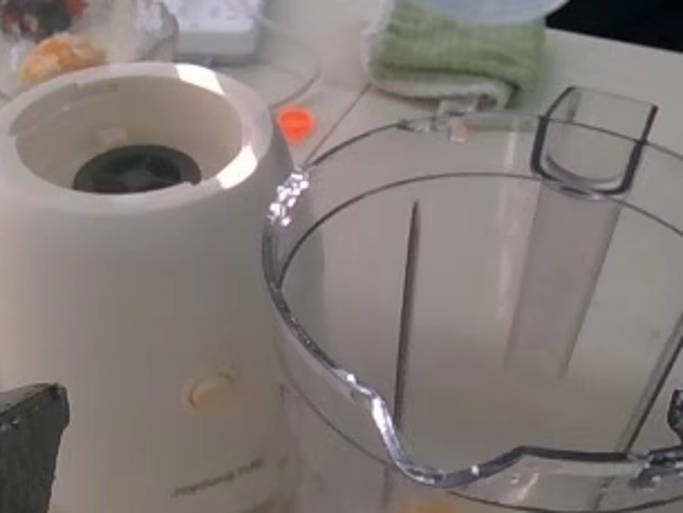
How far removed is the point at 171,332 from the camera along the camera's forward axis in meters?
0.29

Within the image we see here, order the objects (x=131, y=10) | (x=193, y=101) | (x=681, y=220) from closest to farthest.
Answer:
(x=681, y=220) < (x=193, y=101) < (x=131, y=10)

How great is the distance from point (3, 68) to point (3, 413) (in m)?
0.61

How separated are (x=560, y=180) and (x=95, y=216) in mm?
141

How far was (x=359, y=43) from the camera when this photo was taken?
717mm

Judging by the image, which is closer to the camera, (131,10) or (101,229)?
(101,229)

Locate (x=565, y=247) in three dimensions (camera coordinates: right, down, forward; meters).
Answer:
(0.068, -0.002, 0.274)

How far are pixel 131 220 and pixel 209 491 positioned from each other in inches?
4.63

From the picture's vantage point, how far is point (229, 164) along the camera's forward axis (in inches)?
11.73

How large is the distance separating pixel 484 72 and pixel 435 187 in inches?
15.50

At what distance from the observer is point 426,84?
64.7 centimetres

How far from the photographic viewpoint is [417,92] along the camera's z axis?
2.115ft

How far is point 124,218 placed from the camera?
0.893 feet

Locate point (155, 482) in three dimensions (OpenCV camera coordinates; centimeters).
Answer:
(-7.0, 8.5, 31.9)

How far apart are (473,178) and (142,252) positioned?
0.10 m

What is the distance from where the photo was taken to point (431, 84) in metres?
0.65

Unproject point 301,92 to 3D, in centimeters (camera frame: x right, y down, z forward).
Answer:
(-3.1, -11.8, 65.5)

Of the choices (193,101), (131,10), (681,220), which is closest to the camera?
(681,220)

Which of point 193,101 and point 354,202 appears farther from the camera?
point 193,101

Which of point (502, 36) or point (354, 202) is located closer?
point (354, 202)

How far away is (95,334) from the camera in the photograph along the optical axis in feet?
0.94

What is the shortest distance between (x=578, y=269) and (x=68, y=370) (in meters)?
0.17

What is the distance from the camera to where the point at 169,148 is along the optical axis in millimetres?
339
